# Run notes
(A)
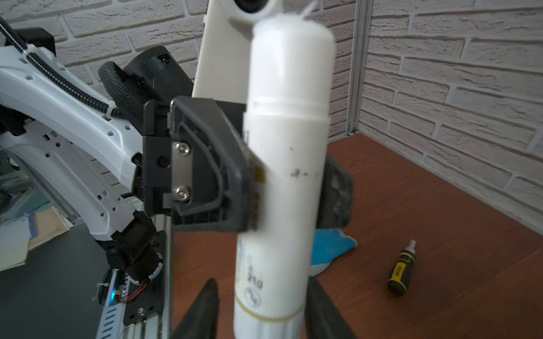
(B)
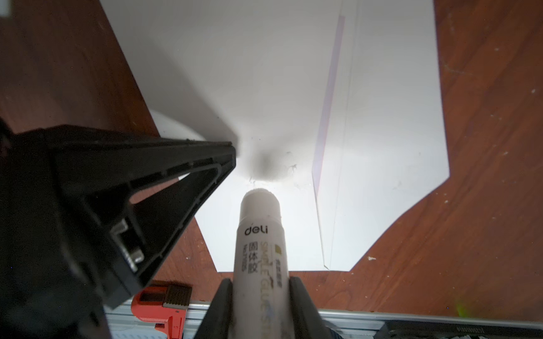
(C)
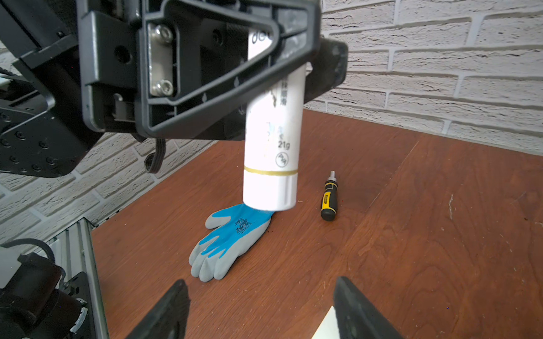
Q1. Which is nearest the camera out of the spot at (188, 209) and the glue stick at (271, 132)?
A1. the glue stick at (271, 132)

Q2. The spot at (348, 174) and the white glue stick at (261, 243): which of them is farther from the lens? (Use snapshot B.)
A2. the spot at (348, 174)

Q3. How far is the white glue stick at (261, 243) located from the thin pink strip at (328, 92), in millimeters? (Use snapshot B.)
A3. roughly 78 mm

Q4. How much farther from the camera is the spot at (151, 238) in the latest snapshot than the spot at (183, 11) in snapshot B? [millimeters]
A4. 376 mm

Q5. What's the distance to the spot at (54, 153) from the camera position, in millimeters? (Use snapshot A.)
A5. roughly 284 mm

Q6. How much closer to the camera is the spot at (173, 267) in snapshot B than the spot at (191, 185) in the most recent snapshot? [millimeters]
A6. 365 mm

